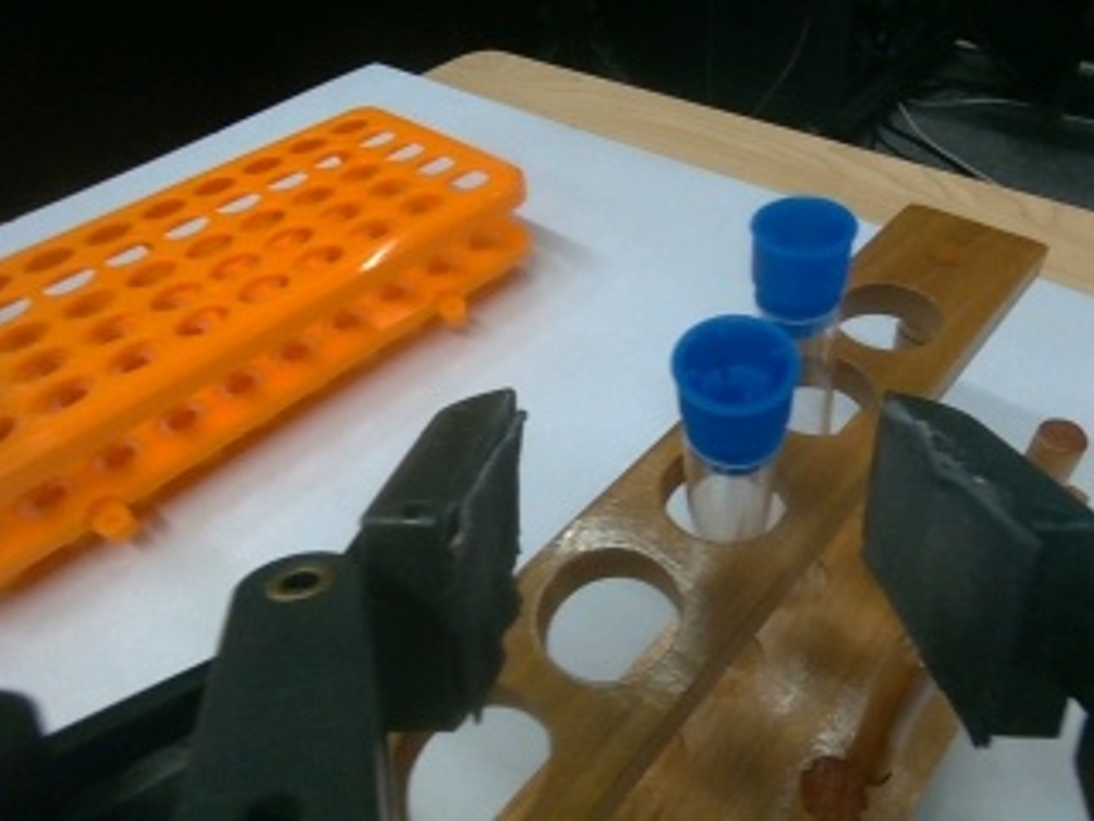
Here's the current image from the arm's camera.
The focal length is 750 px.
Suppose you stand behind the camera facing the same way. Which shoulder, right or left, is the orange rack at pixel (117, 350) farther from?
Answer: Right
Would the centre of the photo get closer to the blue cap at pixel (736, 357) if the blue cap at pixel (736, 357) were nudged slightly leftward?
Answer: Yes
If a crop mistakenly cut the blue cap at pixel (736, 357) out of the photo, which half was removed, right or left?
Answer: Right
